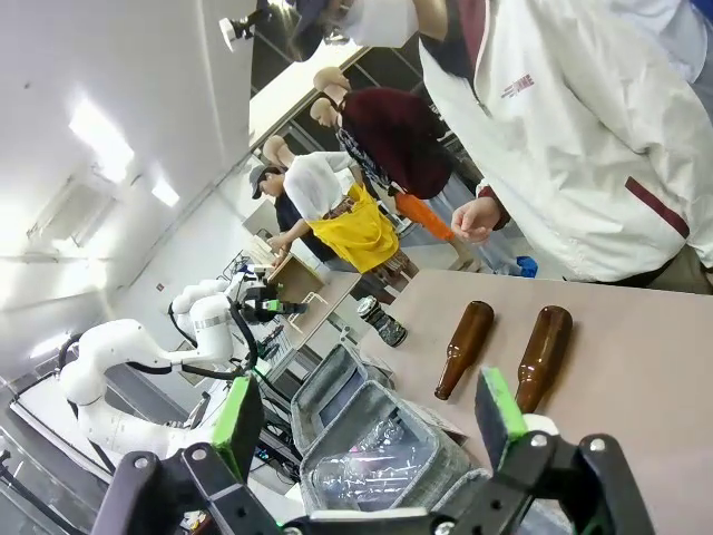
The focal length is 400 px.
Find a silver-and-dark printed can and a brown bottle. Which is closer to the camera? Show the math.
Silver-and-dark printed can: at (390, 329), depth ~ 95.6 cm
Brown bottle: at (476, 322), depth ~ 68.8 cm
Compare the depths: 68.8 < 95.6
Closer to the camera: brown bottle
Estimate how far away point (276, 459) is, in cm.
245.0
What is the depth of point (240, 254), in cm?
546.8
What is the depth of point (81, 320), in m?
4.256
